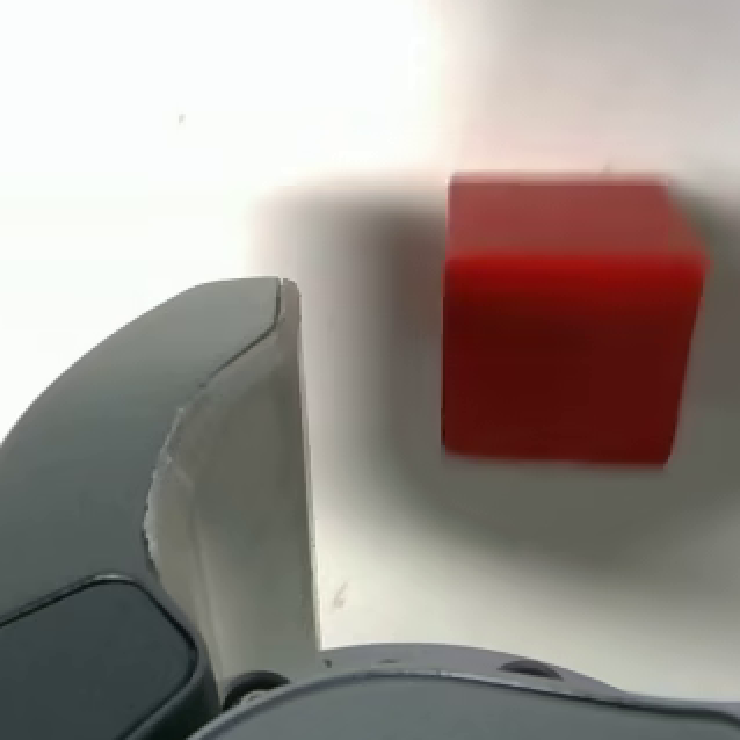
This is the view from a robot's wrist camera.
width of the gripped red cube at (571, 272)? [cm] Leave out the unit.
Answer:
4
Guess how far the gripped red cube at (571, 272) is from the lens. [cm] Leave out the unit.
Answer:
15
